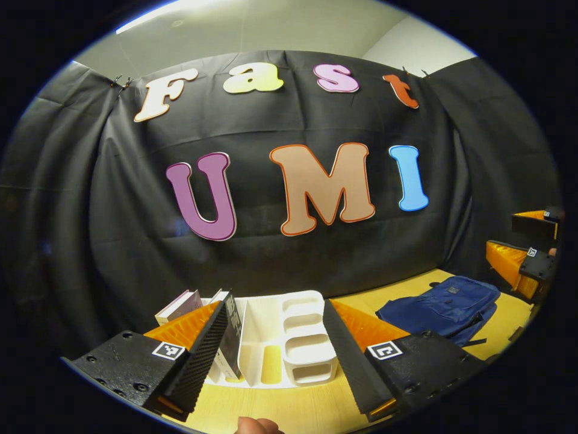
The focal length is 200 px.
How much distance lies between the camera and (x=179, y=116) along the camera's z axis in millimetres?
534

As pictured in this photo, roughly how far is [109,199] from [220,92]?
0.608m

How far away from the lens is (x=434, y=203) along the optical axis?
2.201 ft

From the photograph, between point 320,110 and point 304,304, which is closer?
point 304,304

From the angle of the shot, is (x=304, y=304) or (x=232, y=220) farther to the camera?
(x=232, y=220)

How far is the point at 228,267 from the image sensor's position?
63.0cm

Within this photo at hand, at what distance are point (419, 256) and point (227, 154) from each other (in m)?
0.883

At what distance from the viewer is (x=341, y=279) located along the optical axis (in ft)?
2.187

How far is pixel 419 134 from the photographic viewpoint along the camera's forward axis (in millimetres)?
634

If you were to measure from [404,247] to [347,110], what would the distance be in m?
0.647

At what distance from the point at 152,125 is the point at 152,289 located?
28.16 inches

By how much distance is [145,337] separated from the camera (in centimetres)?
5.8

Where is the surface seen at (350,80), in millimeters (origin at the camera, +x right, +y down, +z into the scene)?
(277, -659, 595)

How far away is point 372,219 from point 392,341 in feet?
2.108

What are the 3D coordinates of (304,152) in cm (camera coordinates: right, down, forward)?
(5.5, -23.9, 59.4)

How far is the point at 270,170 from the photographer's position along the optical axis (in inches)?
23.14

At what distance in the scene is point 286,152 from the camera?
0.589 metres

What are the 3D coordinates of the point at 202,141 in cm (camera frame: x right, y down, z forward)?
(-28.8, -29.1, 56.0)

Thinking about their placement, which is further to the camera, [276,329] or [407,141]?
[407,141]

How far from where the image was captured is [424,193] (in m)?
0.664

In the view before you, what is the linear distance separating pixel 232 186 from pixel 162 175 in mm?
273
